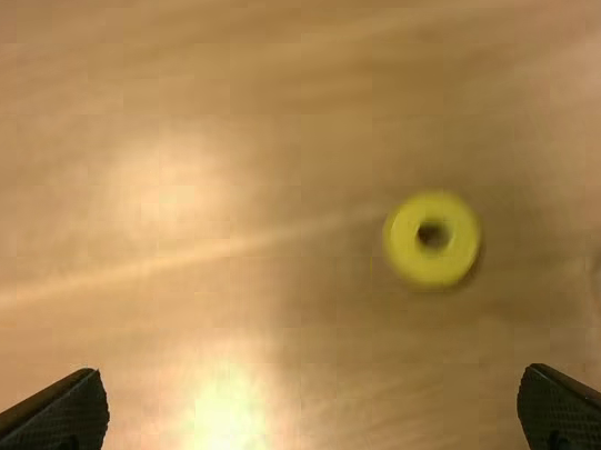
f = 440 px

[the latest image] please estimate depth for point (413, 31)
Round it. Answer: roughly 10 inches
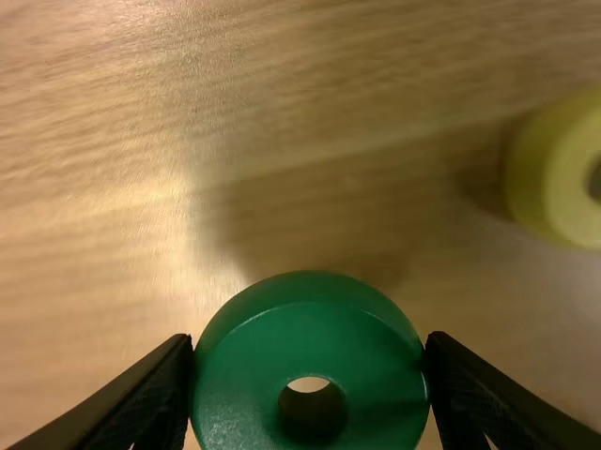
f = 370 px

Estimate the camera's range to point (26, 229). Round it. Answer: roughly 5 inches
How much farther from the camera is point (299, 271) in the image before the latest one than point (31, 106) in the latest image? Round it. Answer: 5 inches
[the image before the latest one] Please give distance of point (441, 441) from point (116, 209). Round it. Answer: roughly 9 inches
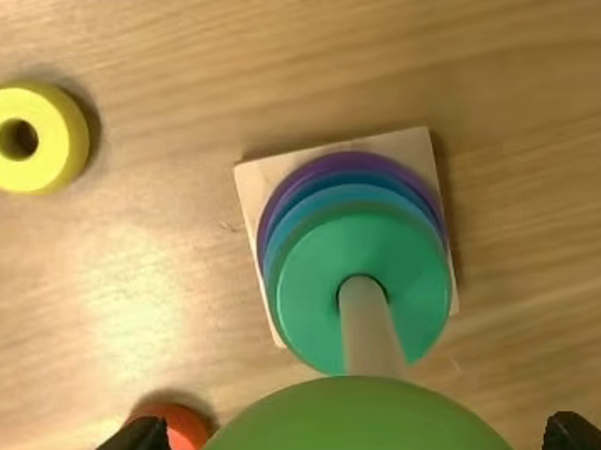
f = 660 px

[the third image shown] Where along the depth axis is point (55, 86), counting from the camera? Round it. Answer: roughly 11 inches
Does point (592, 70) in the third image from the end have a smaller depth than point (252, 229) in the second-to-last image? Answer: no
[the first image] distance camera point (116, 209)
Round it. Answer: roughly 10 inches
